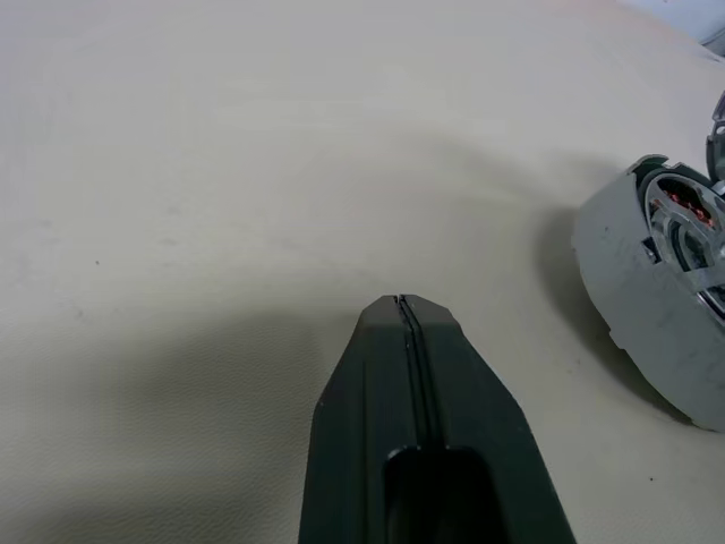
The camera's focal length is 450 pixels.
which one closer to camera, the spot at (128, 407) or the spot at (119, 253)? The spot at (128, 407).
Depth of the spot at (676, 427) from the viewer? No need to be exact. 0.14 m.
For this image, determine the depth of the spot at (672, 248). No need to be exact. 0.13 m.
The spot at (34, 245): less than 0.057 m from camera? No.
